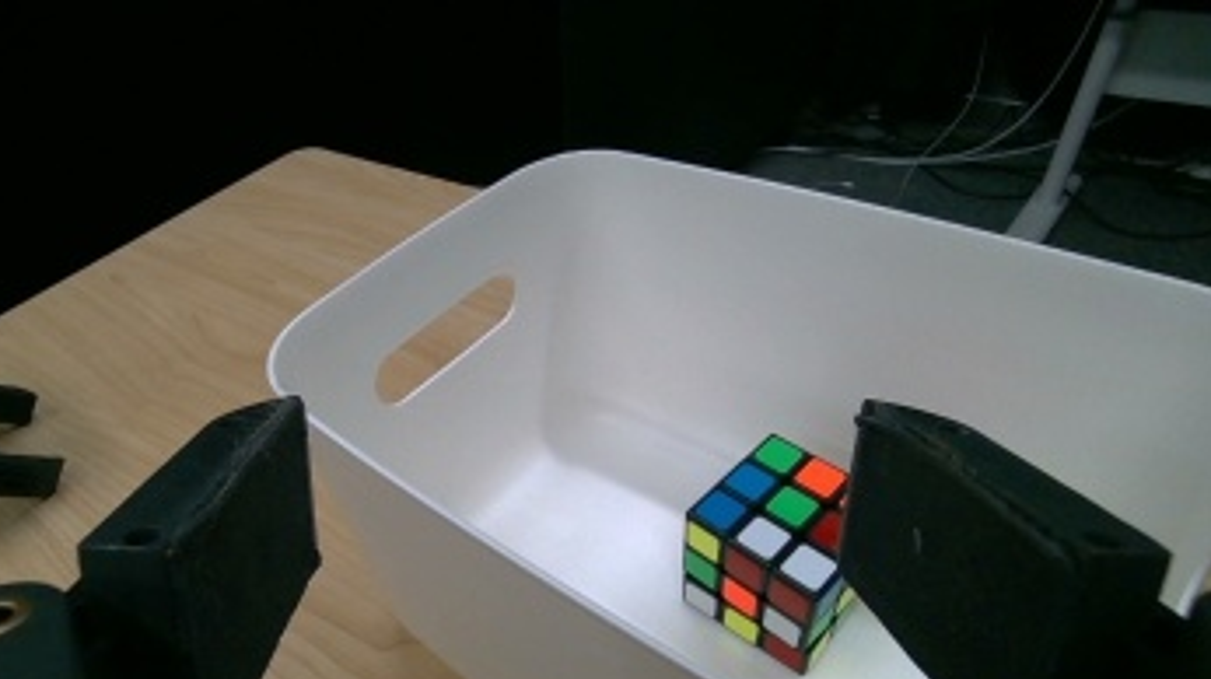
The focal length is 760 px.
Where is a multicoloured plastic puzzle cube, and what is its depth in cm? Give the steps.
Position in the image: (761, 575)
Opposite edges: (728, 626), (826, 464)
Span in pixels = sqrt((826 - 728)^2 + (626 - 464)^2) = 189 px
True span: about 7.4 cm
Distance = focal length * true span / span in pixels = 760 * 7.4 / 189 = 29.8 cm
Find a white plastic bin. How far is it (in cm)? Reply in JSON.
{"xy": [736, 302], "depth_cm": 32.2}
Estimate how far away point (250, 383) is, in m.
0.49
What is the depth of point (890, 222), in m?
0.26
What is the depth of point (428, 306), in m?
0.31
